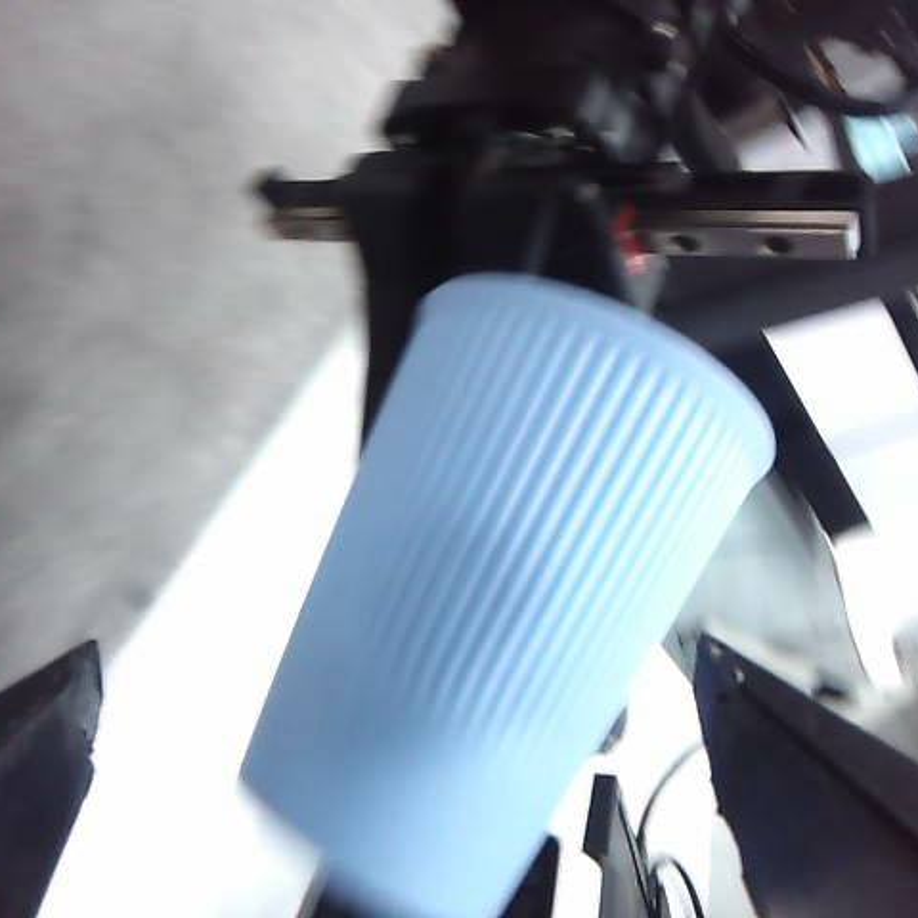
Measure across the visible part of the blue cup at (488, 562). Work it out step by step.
Real span ≈ 9.7 cm
Opposite edges: (317, 847), (638, 314)
Apparent span = √((638 - 317)² + (847 - 314)²) = 622 px
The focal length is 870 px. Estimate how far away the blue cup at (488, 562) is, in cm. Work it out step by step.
Distance from the camera = focal length × real span / apparent span = 870 × 9.7 / 622 = 13.6 cm
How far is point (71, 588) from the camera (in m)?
0.296
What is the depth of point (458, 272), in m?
0.176
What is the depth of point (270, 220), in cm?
23.5
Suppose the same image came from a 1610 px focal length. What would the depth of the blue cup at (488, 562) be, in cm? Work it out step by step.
Distance from the camera = focal length × real span / apparent span = 1610 × 9.7 / 622 = 25.1 cm
